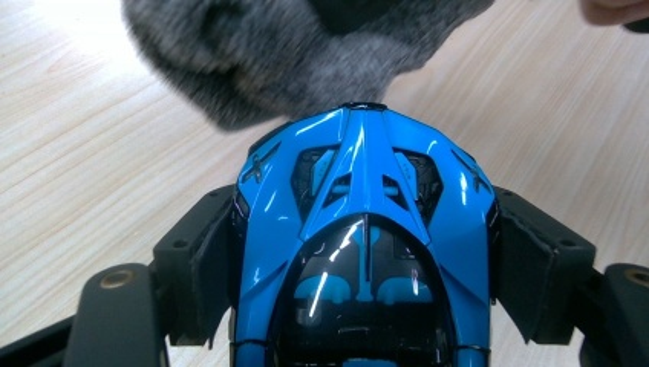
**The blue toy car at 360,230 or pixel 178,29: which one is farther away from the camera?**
Pixel 178,29.

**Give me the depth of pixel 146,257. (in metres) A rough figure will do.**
0.17 m.

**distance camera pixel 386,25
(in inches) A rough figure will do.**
5 in.

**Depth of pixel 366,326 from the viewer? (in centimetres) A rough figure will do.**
7 cm.

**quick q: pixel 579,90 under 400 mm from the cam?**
Yes.

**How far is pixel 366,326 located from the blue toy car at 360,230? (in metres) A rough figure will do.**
0.02 m.

